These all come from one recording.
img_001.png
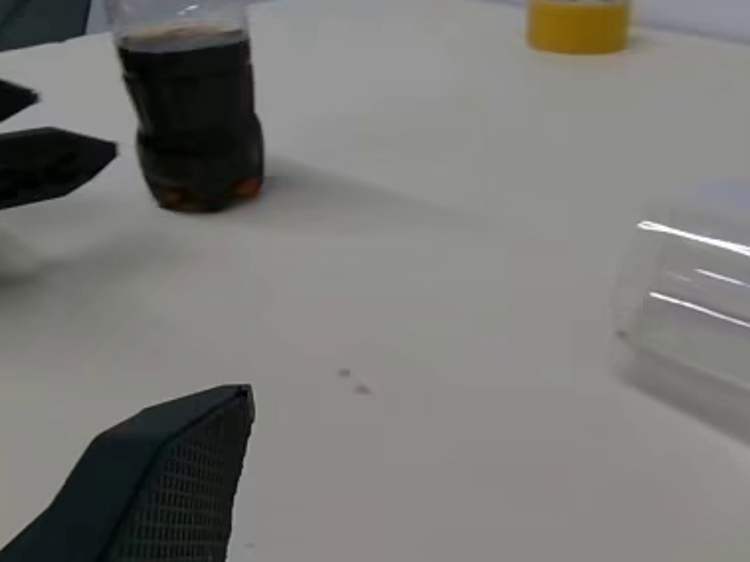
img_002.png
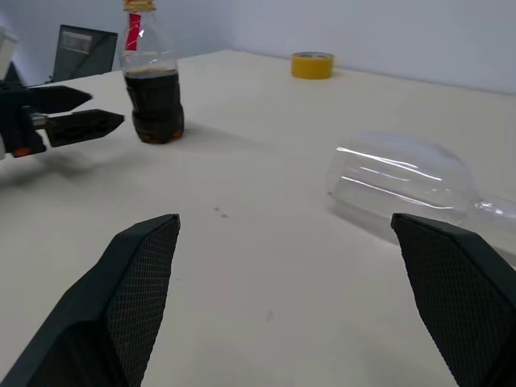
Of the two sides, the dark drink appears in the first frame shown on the left.
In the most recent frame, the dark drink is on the left.
